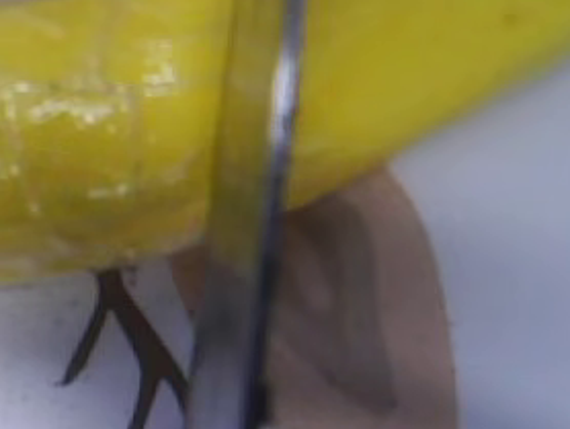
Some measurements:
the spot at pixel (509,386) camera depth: 0.14 metres
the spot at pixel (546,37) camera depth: 0.12 metres
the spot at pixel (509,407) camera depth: 0.14 metres
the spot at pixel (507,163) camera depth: 0.15 metres
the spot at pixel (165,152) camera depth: 0.10 metres
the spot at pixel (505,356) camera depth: 0.14 metres
